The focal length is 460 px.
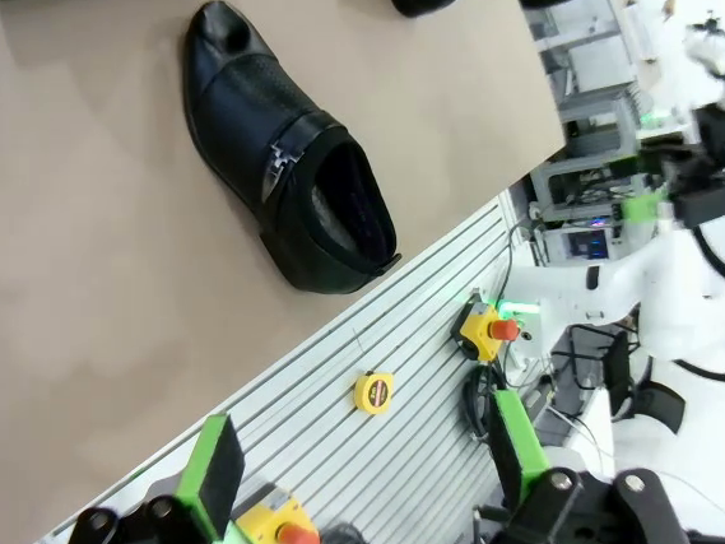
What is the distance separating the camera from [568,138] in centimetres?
261.1

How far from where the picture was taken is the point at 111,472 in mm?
287

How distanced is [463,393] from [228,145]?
2.109 ft

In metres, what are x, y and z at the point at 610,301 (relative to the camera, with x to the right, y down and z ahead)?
(0.446, 0.050, 0.751)

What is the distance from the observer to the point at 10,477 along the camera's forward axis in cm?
23.2

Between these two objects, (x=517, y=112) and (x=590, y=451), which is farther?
(x=590, y=451)

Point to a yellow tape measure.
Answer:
(375, 393)

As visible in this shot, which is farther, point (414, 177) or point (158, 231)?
point (414, 177)

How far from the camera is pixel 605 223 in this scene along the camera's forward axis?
2529 mm

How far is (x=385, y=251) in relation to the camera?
0.379m

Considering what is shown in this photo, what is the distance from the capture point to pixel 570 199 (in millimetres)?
2570

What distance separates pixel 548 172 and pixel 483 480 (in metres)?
2.042

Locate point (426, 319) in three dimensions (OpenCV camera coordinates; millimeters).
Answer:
(106, 78, 761)

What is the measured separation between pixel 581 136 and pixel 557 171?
1.246 ft

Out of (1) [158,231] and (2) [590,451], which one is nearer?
(1) [158,231]

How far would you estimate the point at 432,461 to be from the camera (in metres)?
0.767

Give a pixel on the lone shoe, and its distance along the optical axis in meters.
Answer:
(286, 181), 0.324 meters

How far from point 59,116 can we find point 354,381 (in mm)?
505

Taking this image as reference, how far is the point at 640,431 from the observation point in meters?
2.549
